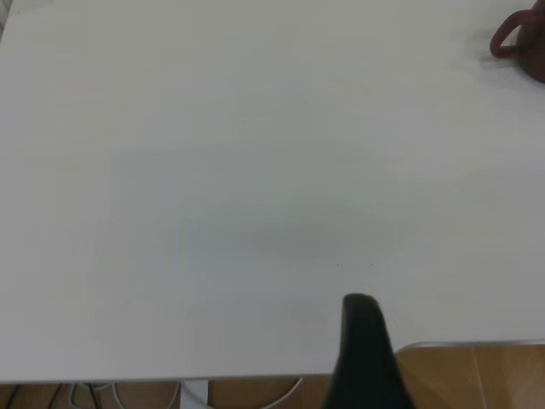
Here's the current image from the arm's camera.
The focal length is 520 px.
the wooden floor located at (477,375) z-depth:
1013 mm
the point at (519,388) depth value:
1027 mm
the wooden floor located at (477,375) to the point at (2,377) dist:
852 mm
